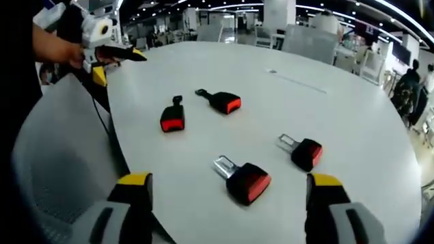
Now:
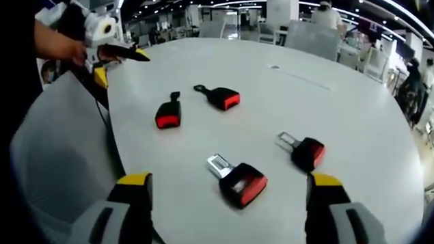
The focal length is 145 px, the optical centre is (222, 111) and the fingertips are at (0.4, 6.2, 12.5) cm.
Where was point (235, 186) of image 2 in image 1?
[241, 185]
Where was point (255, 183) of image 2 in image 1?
[259, 181]
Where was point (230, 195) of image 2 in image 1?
[236, 193]
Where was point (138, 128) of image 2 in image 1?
[143, 132]
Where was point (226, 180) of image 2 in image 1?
[232, 180]
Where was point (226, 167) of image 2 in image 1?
[231, 167]
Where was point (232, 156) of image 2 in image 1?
[235, 157]
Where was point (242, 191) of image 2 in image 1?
[248, 189]
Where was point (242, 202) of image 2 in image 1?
[249, 199]
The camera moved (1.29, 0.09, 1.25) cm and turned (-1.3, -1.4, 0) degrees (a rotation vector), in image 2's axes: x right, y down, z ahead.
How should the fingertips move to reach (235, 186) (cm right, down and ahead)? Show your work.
In image 1: (241, 185)
Lens distortion: small
Corrected for the turn = (241, 185) rotated by (1.3, 1.4, 0) degrees = (244, 181)
Disparity in x = 244 − 235 = 9 px, too small to triangulate
Depth ≈ 15.2 cm
Right of the camera ≈ 1.5 cm
Down from the camera ≈ 8.9 cm
From the fingertips = (right, down, depth) − fingertips = (1.5, 8.9, 15.2) − (0.4, 6.2, 12.5) = (1.1, 2.7, 2.7) cm
Would closing now pinch that exact spot? no
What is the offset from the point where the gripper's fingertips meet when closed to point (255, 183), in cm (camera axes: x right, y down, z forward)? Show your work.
In image 1: (259, 181)
Lens distortion: too large to triangulate
Depth ≈ 15.3 cm
Right of the camera ≈ 3.8 cm
Down from the camera ≈ 8.6 cm
From the fingertips = (right, down, depth) − fingertips = (3.8, 8.6, 15.3) − (0.4, 6.2, 12.5) = (3.4, 2.4, 2.8) cm
Would closing now pinch that exact spot? no
